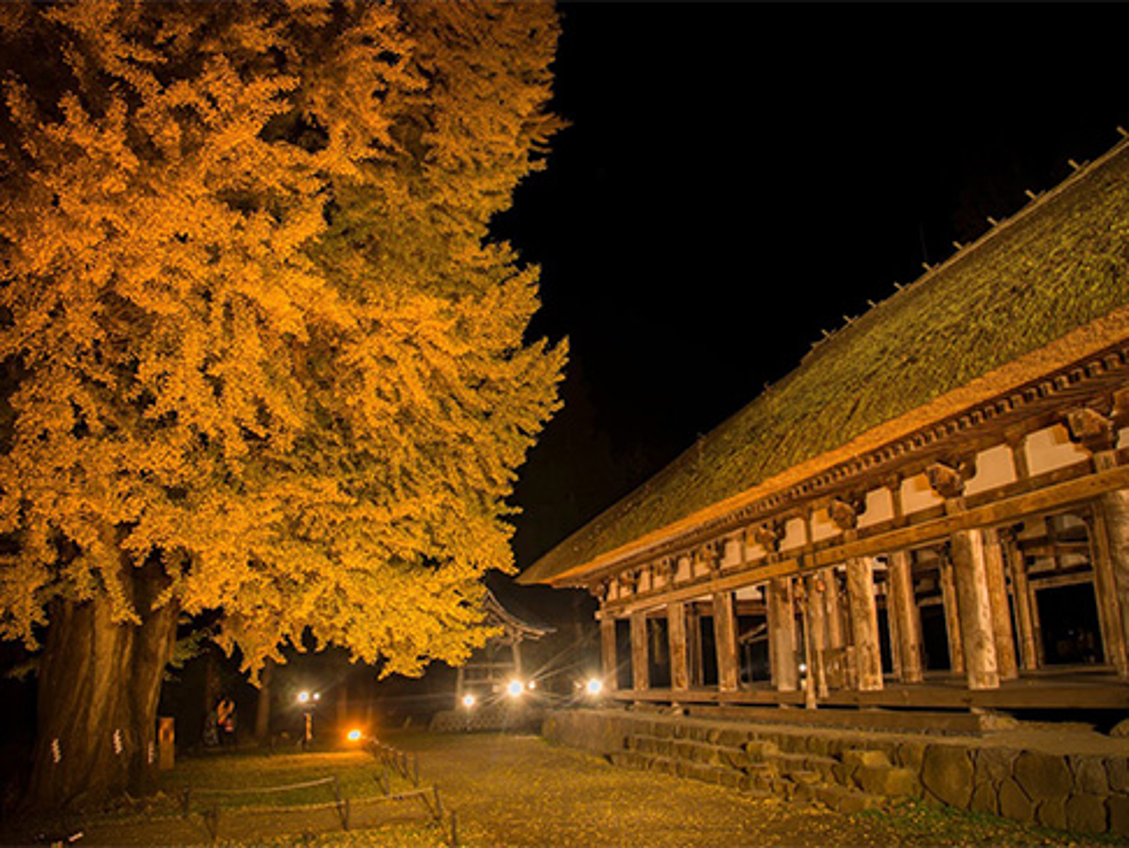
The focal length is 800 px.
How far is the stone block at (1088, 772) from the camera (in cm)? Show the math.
Opposite edges: (1069, 756), (1111, 790)
Physical size ≈ 40.3 cm
Size in pixels = √((1111 − 1069)² + (790 − 756)²) = 54 px
Distance from the camera = focal length × physical size / size in pixels = 800 × 40.3 / 54 = 597.0 cm
